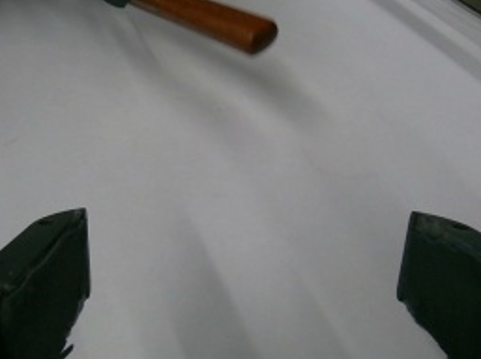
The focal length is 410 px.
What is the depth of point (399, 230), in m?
0.146
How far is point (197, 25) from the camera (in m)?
0.173
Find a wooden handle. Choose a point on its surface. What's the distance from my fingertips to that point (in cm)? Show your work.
Where the fingertips would meet: pixel (235, 231), depth ≈ 11.2 cm
Wooden handle: pixel (210, 19), depth ≈ 16.7 cm
Ahead = object depth - fingertip depth = 16.7 - 11.2 = 5.5 cm
Right of the fingertips ≈ -0.6 cm
Down from the fingertips ≈ -8.3 cm
Distance = sqrt(ahead^2 + right^2 + down^2) = sqrt(5.5^2 + (-0.6)^2 + (-8.3)^2) = 10.0 cm
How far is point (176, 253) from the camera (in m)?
0.156
